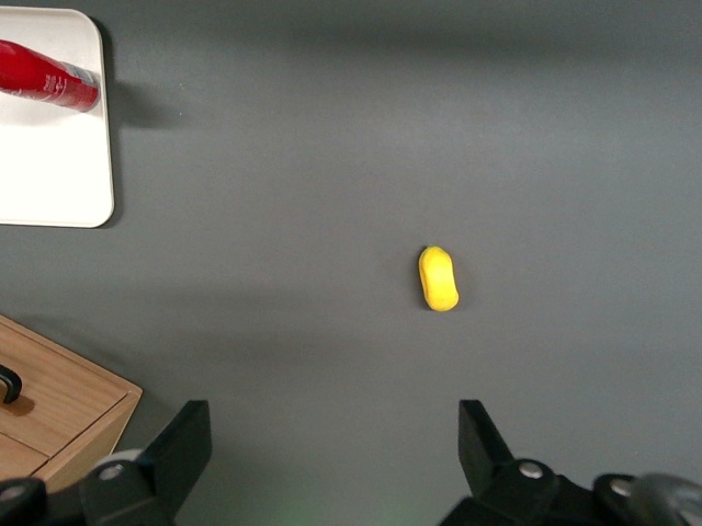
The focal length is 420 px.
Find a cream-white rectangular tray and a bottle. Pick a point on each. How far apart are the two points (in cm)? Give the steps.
Cream-white rectangular tray: at (55, 147), depth ≈ 55.1 cm
Bottle: at (30, 76), depth ≈ 43.2 cm
Gap in the image plane ≈ 7.3 cm
Depth gap = 55.1 - 43.2 = 11.9 cm
Distance = sqrt(gap in the image plane^2 + depth gap^2) = sqrt(7.3^2 + 11.9^2) = 14.0 cm
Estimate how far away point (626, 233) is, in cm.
56.2
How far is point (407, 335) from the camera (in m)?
0.59
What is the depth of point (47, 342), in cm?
60.0
